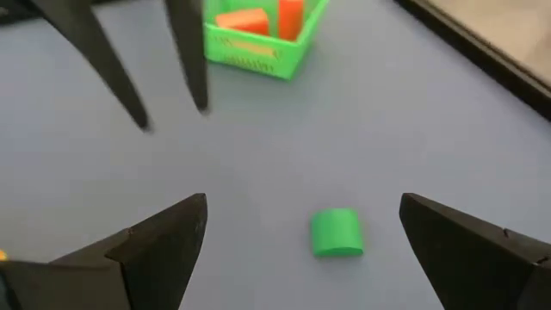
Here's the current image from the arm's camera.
The gap from the gripper tips to the green tray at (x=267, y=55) is around 22.0 centimeters.
The gap from the gripper tips to the orange block at (x=247, y=21) is around 28.6 centimeters.
The gap from the gripper tips to the green block at (x=336, y=226) is around 10.6 centimeters.
